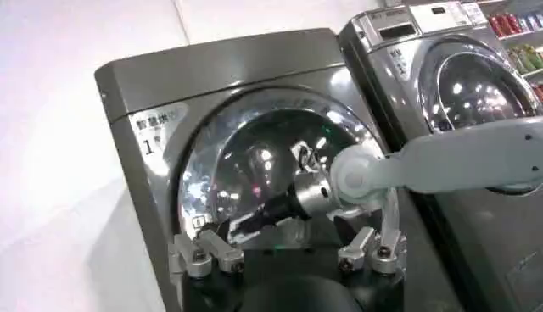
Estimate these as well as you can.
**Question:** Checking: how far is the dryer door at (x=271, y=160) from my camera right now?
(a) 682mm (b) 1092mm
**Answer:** (a)

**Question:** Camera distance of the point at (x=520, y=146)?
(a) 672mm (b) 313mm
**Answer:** (b)

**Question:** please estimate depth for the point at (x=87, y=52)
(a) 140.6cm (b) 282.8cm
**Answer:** (a)

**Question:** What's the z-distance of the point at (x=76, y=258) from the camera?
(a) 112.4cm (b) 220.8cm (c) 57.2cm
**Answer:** (a)

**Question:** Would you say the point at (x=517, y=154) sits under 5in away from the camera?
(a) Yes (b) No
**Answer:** (b)

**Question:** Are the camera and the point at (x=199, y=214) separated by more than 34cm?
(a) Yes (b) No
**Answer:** (a)

